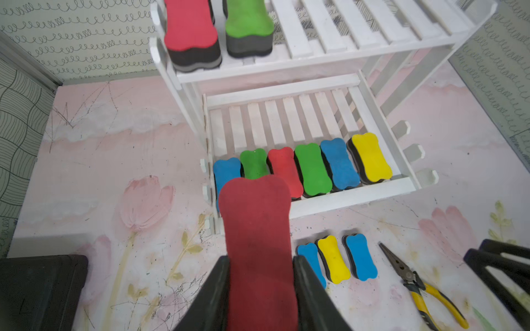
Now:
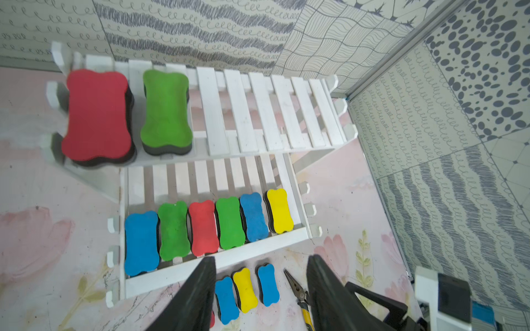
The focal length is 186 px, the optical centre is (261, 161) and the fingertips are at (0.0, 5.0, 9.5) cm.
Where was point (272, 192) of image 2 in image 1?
[357, 137]
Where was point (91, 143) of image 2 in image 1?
[185, 35]
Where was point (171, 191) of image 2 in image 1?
[248, 143]
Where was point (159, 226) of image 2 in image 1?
[243, 171]
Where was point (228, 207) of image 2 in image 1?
[308, 153]
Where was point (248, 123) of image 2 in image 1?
[330, 24]
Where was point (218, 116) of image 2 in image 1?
[296, 22]
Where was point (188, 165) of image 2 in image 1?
[260, 113]
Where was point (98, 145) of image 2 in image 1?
[191, 35]
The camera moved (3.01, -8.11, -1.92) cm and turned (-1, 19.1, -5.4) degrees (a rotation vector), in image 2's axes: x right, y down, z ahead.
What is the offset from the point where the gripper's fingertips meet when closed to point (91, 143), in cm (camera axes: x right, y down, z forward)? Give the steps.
In image 1: (185, 35)
Lens distortion: small
Corrected for the turn = (185, 35) rotated by (1, -19.1, 5.4) degrees = (113, -10)
Disparity in y = -10 - 143 = -153 px
Pixels from centre = -10 - 161 = -171 px
Depth = (focal length * move down - pixels from centre * move ahead) / disparity = (186 * (-8.11) - (-171) * (-1.92)) / (-153) = (-1508.46 - 328.32) / (-153) = -1836.78 / (-153) = 12.0 cm
Right of the camera = (x - centre x) * depth / focal length = (91 - 261) * 12.0 / 186 = -11.0 cm
Down from the camera = (y - centre y) * depth / focal length = (143 - 161) * 12.0 / 186 = -1.2 cm
Offset = (right, down, depth) - fingertips = (-11.0, -1.2, 12.0) - (0.0, 5.0, 9.5) = (-11.0, -6.2, 2.5) cm
If I closed now, would that point be between the fingertips? no
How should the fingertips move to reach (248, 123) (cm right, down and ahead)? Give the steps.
In image 1: (330, 24)
Lens distortion: small
Corrected for the turn = (330, 24) rotated by (1, -19.1, 5.4) degrees = (277, 33)
Disparity in y = 33 - 123 = -90 px
Pixels from centre = 33 - 161 = -128 px
Depth = (focal length * move down - pixels from centre * move ahead) / disparity = (186 * (-8.11) - (-128) * (-1.92)) / (-90) = (-1508.46 - 245.76) / (-90) = -1754.22 / (-90) = 19.5 cm
Right of the camera ≈ -1.4 cm
Down from the camera ≈ -3.8 cm
Offset = (right, down, depth) - fingertips = (-1.4, -3.8, 19.5) - (0.0, 5.0, 9.5) = (-1.4, -8.8, 10.0) cm
If I closed now, would that point be between the fingertips? no
